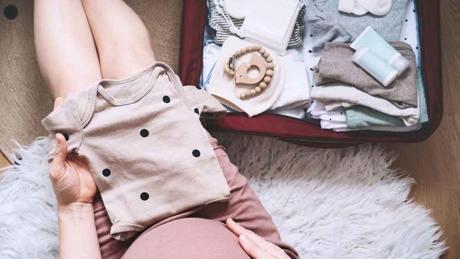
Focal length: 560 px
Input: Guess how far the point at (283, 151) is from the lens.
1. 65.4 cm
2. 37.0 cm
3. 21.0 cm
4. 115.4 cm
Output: 4
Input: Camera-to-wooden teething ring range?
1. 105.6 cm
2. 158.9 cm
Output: 1
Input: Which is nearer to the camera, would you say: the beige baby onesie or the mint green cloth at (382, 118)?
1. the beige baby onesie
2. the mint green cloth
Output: 1
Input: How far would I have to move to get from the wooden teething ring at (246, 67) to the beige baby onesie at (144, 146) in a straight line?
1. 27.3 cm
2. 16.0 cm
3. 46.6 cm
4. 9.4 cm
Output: 1
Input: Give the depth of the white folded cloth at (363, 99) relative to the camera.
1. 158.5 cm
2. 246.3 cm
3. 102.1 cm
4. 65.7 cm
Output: 3
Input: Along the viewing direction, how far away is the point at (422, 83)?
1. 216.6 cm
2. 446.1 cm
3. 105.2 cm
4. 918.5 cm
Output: 3
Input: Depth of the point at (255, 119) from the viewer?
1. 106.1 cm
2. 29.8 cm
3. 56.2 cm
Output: 1
